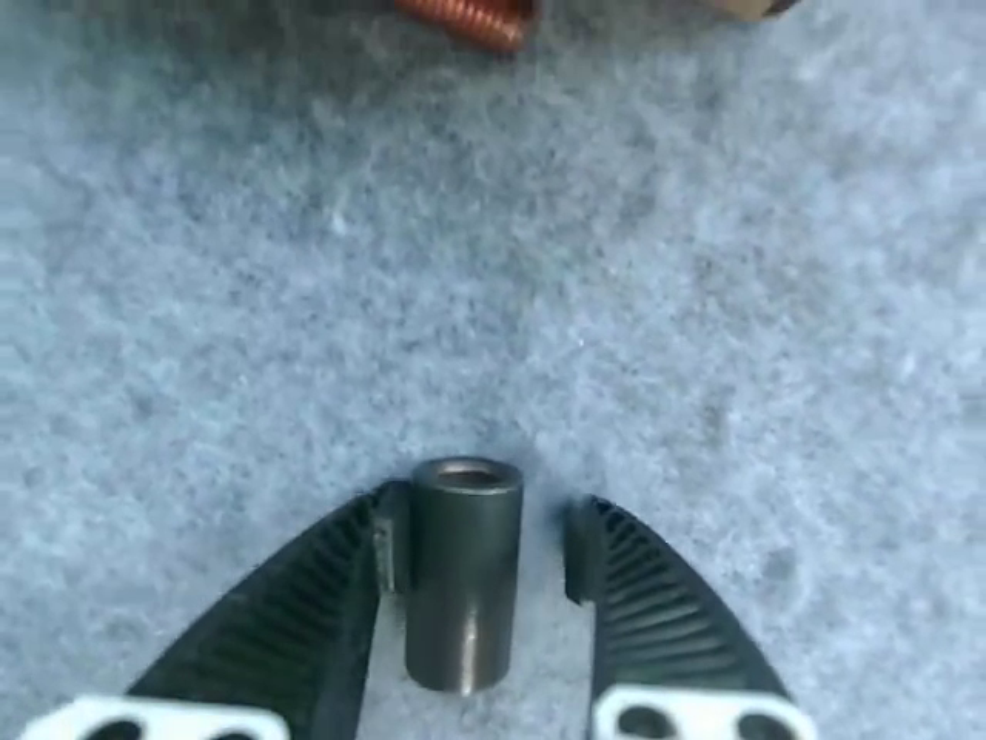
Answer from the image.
the dark sleeve major axis length (m):
0.04
distance camera to the dark sleeve (m):
0.11
